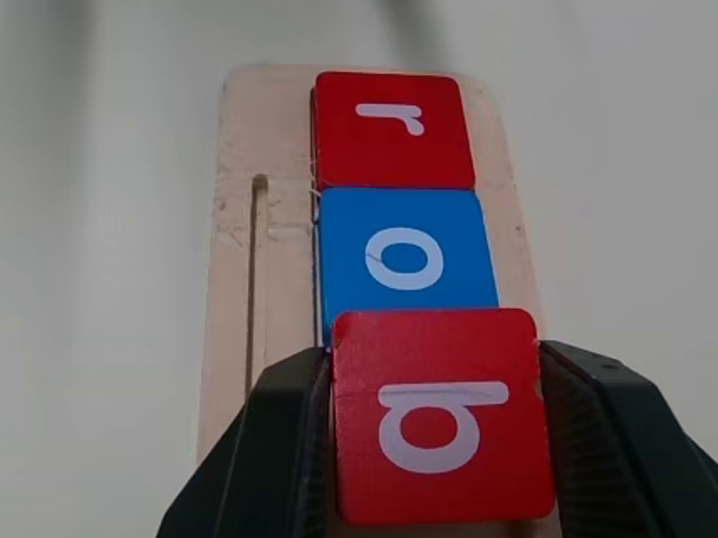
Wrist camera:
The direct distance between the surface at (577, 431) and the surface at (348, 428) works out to 3 cm.
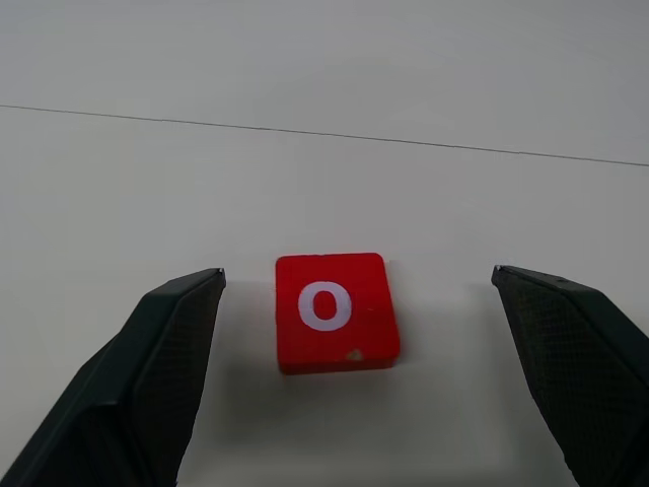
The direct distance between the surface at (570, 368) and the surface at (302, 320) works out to 6 cm.
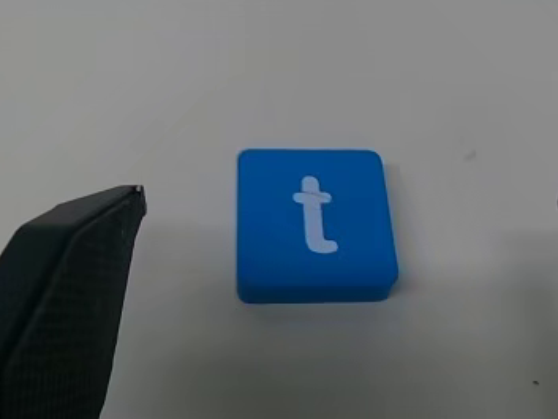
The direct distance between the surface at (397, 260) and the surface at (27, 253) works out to 7 cm.
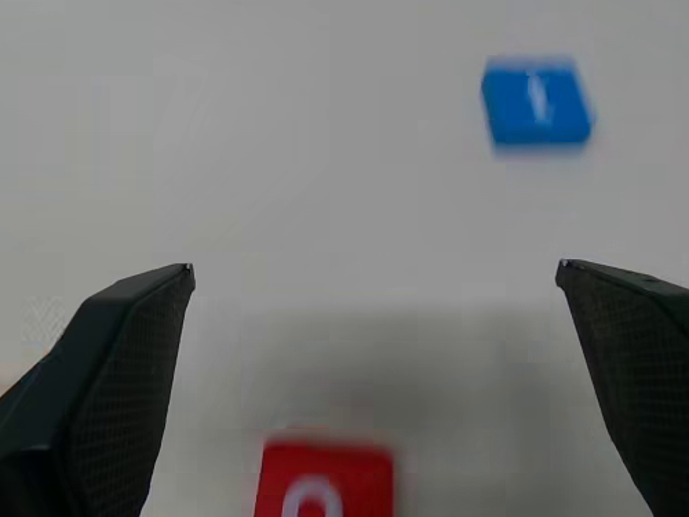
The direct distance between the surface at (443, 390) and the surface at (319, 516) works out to 4 cm.
